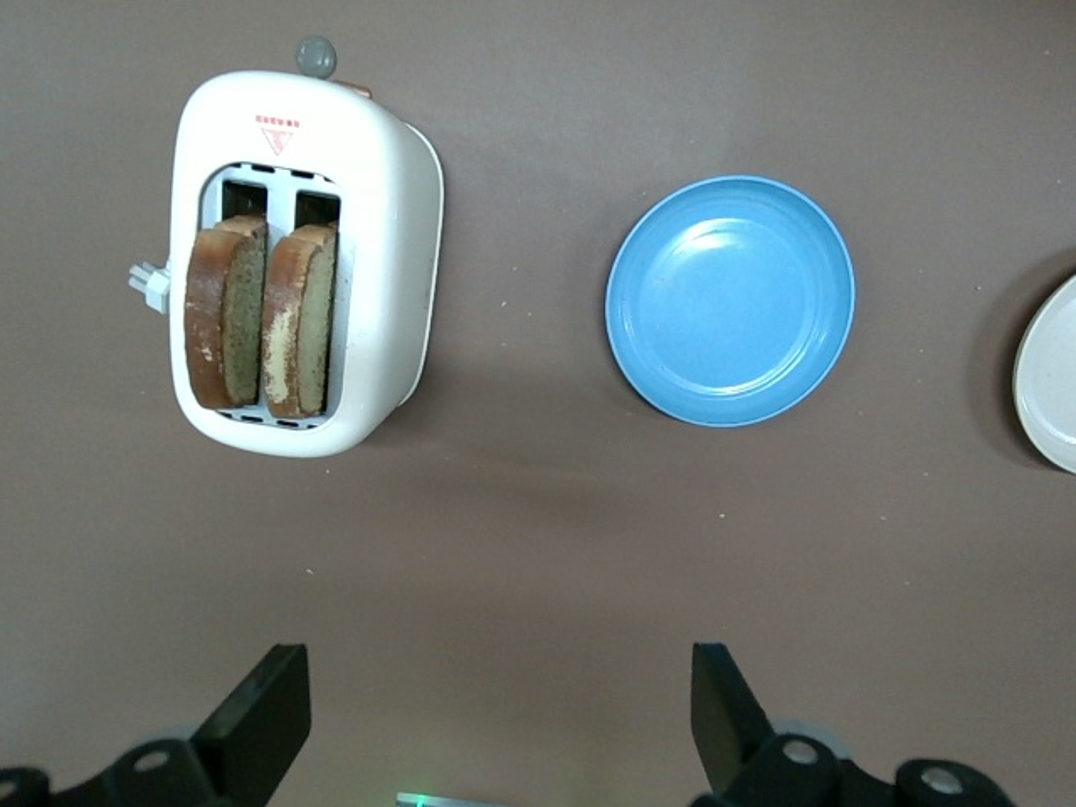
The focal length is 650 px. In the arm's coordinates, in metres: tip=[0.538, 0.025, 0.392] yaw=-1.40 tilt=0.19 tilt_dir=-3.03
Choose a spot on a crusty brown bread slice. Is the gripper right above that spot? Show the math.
Crusty brown bread slice: pixel (226, 273)
Where the gripper would land: (535, 352)
Offset right in the image ≈ -0.151 m
Offset up in the image ≈ 0.084 m
Image right, in the arm's axes = (cos(yaw), sin(yaw)) = (cos(-1.40), sin(-1.40)) = (0.170, -0.985)
Image up, in the arm's axes = (-sin(yaw), cos(yaw)) = (0.985, 0.170)
Move = offset right × image right + offset up × image up = -0.151 × (0.170, -0.985) + 0.084 × (0.985, 0.170) = (0.057, 0.163) m
New position = tip + move = (0.538, 0.025) + (0.057, 0.163) = (0.595, 0.188) m
Distance to move = √(0.057² + 0.163²) = 0.173 m
Lined up (within 0.02 m)? 0.173 ≥ 0.02, so no
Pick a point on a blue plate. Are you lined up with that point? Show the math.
Blue plate: pixel (730, 298)
Where the gripper would land: (535, 352)
Offset right in the image ≈ 0.160 m
Offset up in the image ≈ 0.043 m
Image right, in the arm's axes = (cos(yaw), sin(yaw)) = (cos(-1.40), sin(-1.40)) = (0.170, -0.985)
Image up, in the arm's axes = (-sin(yaw), cos(yaw)) = (0.985, 0.170)
Move = offset right × image right + offset up × image up = 0.160 × (0.170, -0.985) + 0.043 × (0.985, 0.170) = (0.070, -0.150) m
New position = tip + move = (0.538, 0.025) + (0.070, -0.150) = (0.608, -0.125) m
Distance to move = √(0.070² + (-0.150)²) = 0.166 m
Lined up (within 0.02 m)? 0.166 ≥ 0.02, so no
